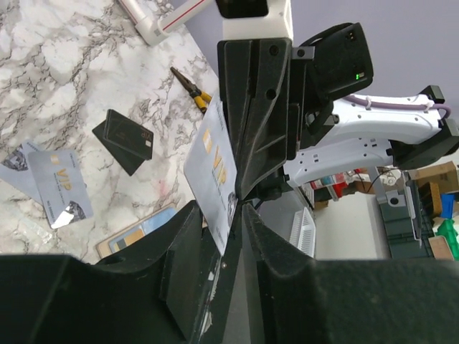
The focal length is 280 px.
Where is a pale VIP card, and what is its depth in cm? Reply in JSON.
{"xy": [209, 168], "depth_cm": 14.0}
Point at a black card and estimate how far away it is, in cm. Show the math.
Position in the image: (123, 132)
Edge pixels: (106, 123), (152, 146)
Span in the image = √((152 − 106)² + (146 − 123)²) = 51 px
True span ≈ 8.4 cm
Depth = focal length × true span ÷ span in the image = 280 × 8.4 ÷ 51 = 46.1 cm
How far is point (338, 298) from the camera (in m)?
0.031
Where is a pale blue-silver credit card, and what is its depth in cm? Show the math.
Position in the image: (56, 171)
Edge pixels: (49, 151), (73, 222)
Span in the image = √((73 − 49)² + (222 − 151)²) = 75 px
True span ≈ 8.9 cm
Depth = focal length × true span ÷ span in the image = 280 × 8.9 ÷ 75 = 33.2 cm
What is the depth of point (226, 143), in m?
0.165
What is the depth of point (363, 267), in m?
0.033
